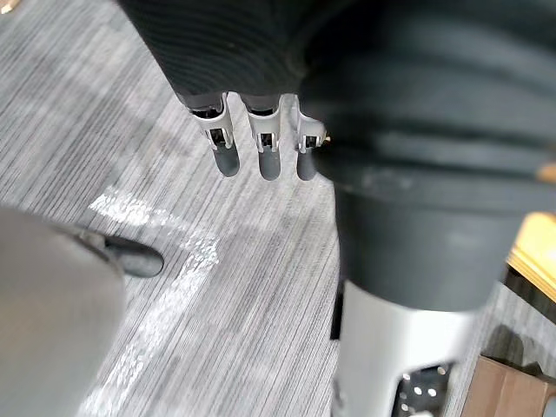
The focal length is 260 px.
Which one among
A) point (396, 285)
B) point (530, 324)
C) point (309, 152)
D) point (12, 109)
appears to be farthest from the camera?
point (530, 324)

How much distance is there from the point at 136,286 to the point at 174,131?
32.2 cm

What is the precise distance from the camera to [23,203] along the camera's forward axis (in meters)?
0.467

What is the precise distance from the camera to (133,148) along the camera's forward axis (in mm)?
524

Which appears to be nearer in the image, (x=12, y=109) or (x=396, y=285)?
(x=396, y=285)

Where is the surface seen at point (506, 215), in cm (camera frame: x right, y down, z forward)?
(4.0, 0.0, 4.8)

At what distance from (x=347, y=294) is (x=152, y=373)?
60.6 centimetres

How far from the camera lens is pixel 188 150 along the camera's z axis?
55.6cm

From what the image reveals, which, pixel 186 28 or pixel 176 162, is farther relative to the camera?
pixel 176 162

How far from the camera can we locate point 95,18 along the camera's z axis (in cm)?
51.2

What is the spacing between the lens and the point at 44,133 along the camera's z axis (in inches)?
18.91

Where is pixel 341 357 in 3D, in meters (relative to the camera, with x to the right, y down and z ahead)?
(0.015, 0.037, 0.069)

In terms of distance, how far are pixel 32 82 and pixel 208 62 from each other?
627 mm

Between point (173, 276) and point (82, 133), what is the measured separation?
324 mm

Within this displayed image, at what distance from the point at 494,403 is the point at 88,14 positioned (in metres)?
1.357

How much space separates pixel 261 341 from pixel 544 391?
0.744 meters

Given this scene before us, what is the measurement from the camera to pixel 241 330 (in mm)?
583

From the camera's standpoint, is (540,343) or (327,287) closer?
(327,287)

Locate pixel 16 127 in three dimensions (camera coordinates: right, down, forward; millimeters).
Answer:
(-485, -160, 467)

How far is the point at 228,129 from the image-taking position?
0.147 meters

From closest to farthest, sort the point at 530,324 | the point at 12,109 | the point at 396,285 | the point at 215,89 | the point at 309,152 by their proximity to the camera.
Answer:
the point at 396,285
the point at 215,89
the point at 309,152
the point at 12,109
the point at 530,324

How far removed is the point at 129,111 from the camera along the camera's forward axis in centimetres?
52.4

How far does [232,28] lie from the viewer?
64 mm
